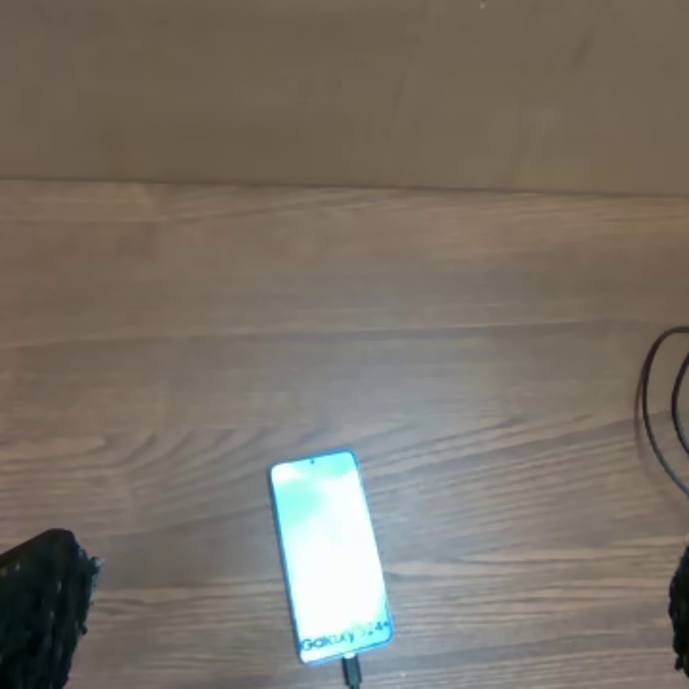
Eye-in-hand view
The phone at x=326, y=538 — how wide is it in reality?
Approximately 7.6 cm.
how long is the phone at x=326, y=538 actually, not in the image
Approximately 15.7 cm.
